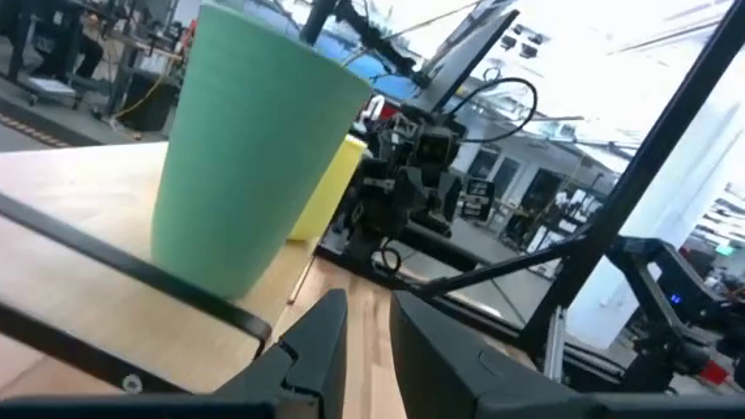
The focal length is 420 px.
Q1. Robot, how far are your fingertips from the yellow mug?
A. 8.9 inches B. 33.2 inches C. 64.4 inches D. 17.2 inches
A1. A

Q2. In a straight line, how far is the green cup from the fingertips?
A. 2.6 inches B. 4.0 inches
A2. B

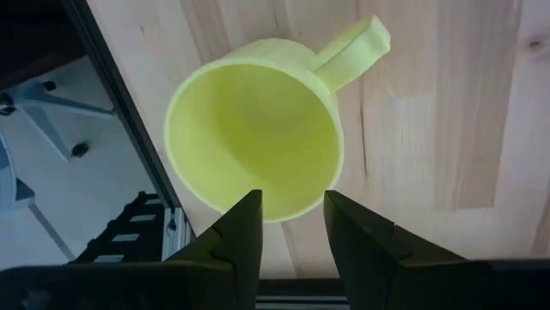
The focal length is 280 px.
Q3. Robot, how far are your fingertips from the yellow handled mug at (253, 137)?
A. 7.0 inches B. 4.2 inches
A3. B

